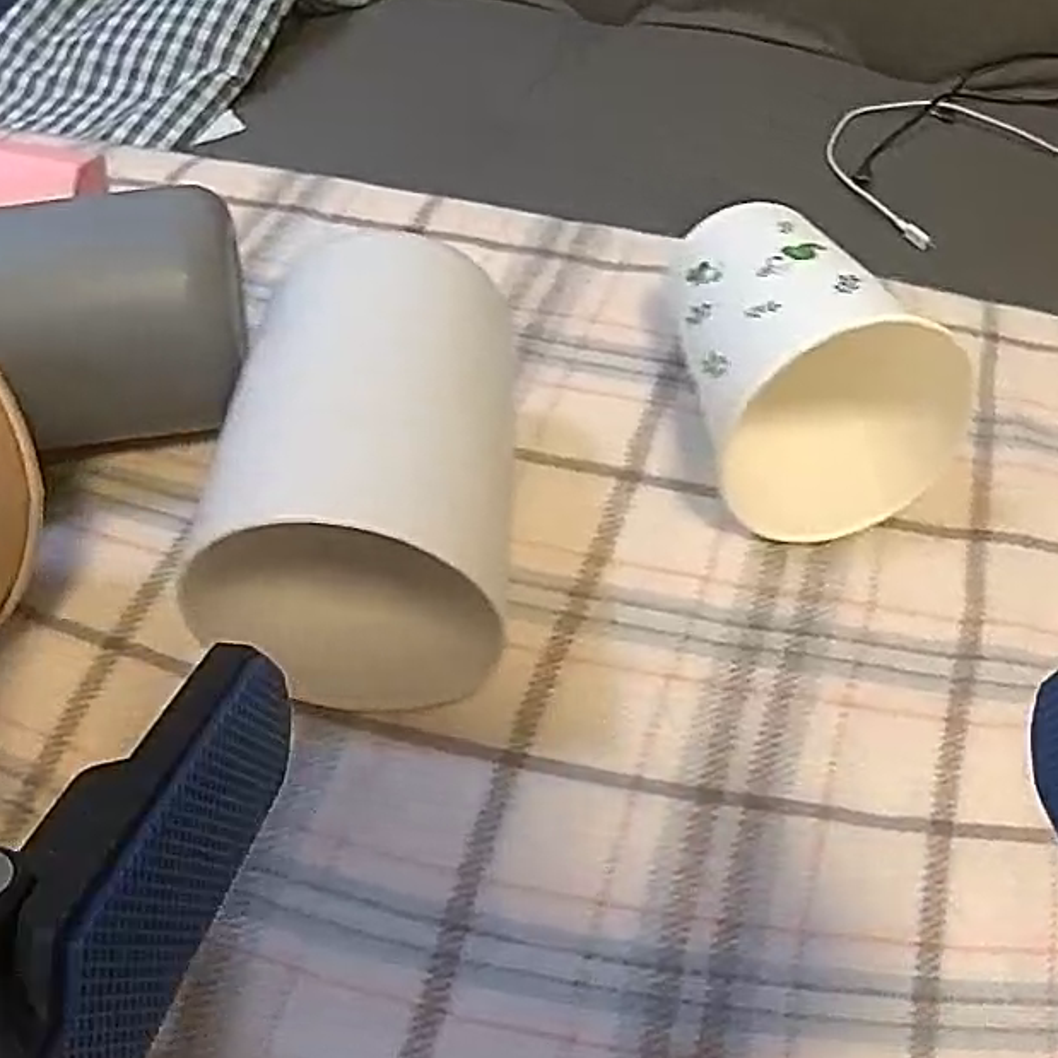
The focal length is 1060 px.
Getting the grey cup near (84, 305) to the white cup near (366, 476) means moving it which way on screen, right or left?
Right
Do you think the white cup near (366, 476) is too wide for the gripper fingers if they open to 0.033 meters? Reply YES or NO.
YES
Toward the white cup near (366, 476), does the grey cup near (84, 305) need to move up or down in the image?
Down
